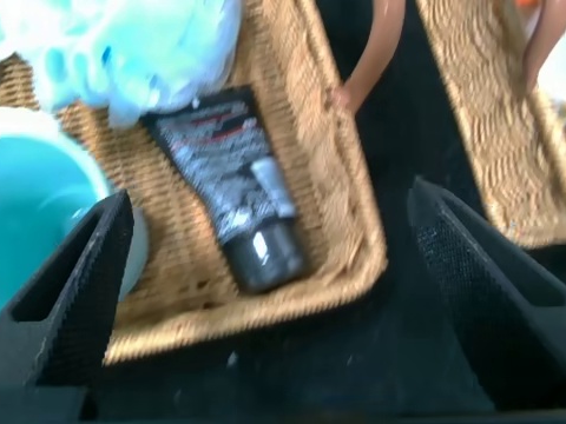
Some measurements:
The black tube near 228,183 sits 8 inches from the camera.
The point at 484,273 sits 4 inches from the camera.
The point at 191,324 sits 7 inches from the camera.
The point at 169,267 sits 9 inches from the camera.
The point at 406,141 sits 11 inches from the camera.
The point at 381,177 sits 11 inches from the camera.
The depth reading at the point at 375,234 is 8 inches.
